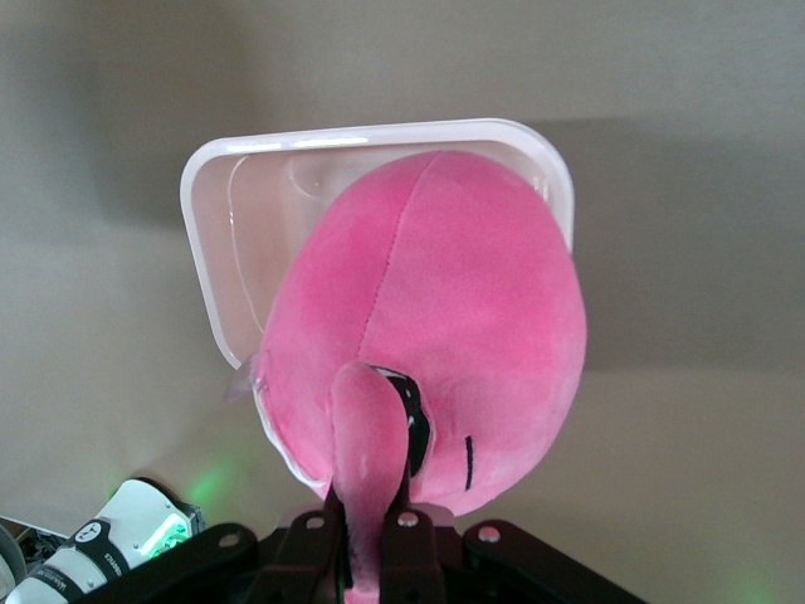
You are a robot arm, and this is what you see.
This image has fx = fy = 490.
Tell me the width of the plush in the real world. Report lengths in cm. -> 13.9 cm wide.
From where this photo was taken, how far away is the plush? Report lengths in cm. -> Roughly 16.3 cm from the viewpoint.
